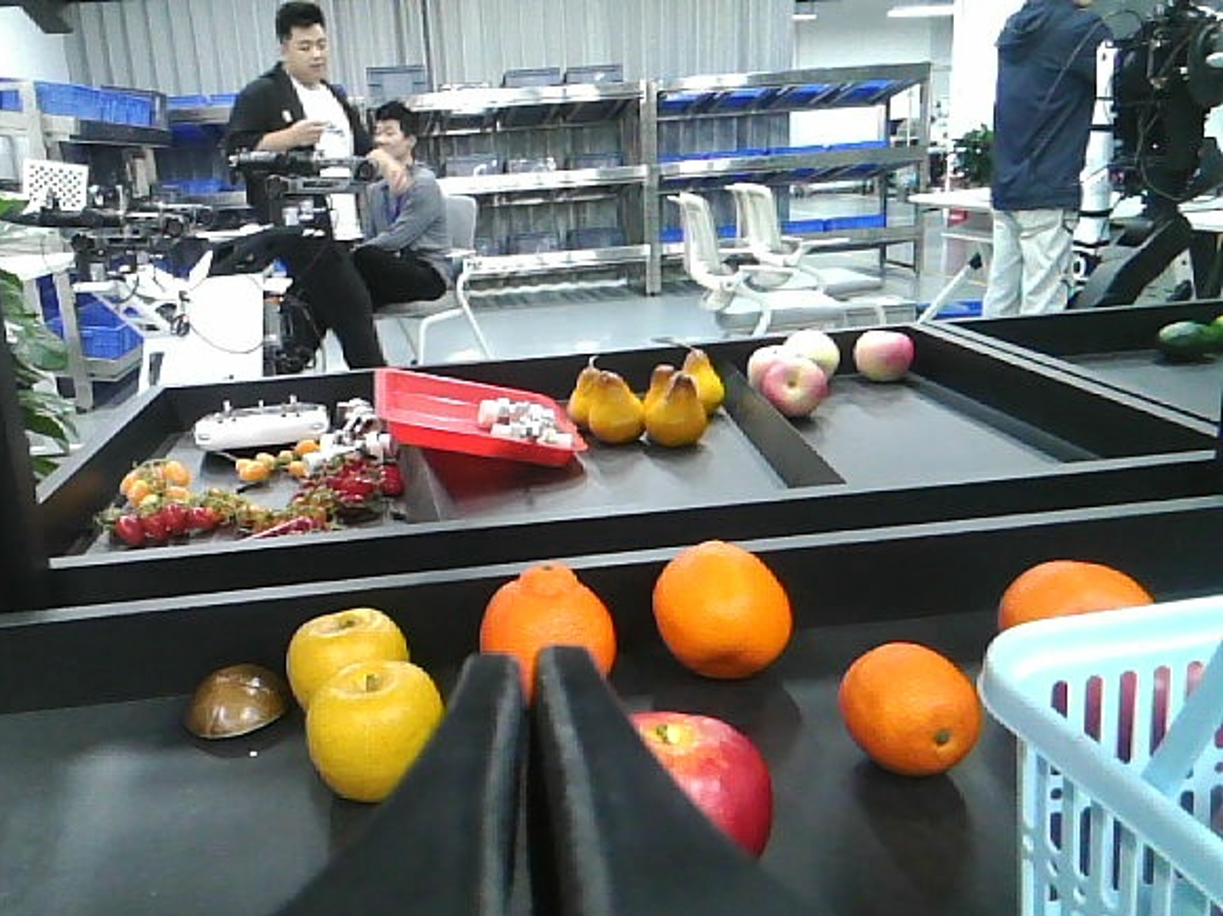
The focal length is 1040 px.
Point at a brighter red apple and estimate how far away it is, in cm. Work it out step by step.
Position in the image: (712, 775)
Edge pixels: (667, 712), (771, 824)
Apparent span = sqrt((771 - 667)**2 + (824 - 712)**2) = 153 px
Actual span ~ 7.4 cm
Distance from the camera = focal length * actual span / apparent span = 1040 * 7.4 / 153 = 50.3 cm
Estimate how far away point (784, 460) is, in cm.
117.6
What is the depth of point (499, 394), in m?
1.427
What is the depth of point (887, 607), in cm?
81.4
